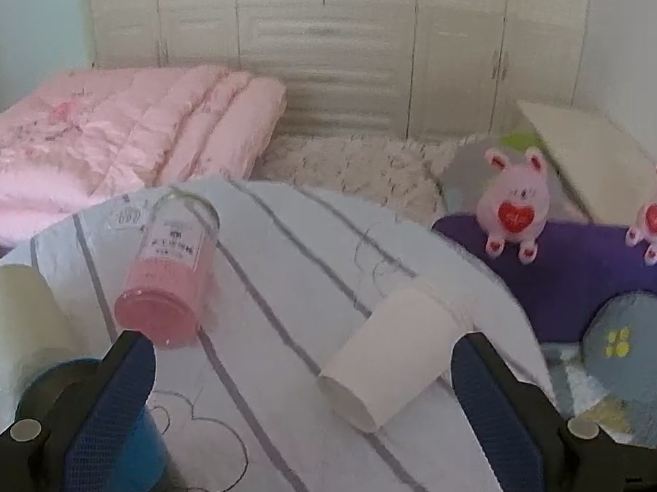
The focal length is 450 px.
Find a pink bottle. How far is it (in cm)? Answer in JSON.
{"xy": [161, 301], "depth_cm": 30.8}
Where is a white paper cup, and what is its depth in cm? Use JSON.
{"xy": [400, 351], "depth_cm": 26.4}
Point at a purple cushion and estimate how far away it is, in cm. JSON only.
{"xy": [583, 266], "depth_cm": 62.6}
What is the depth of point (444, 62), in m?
1.809
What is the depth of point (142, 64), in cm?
203.8
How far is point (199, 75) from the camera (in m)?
1.478
